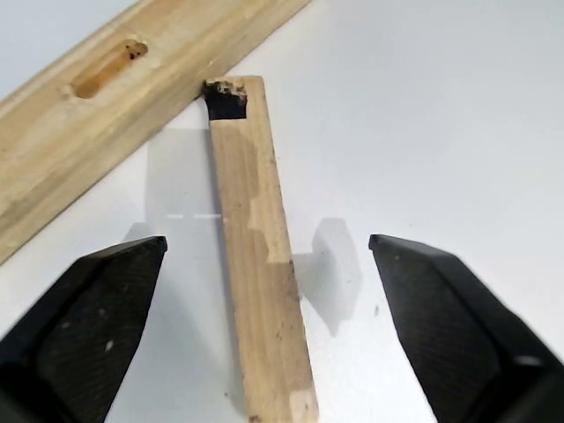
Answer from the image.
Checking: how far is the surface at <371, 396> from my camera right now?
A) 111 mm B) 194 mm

A

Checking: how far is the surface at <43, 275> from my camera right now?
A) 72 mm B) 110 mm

B

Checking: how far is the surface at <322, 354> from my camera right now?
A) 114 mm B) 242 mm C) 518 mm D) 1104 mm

A

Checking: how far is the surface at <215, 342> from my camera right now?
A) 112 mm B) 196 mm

A

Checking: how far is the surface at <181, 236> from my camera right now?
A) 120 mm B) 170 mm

A

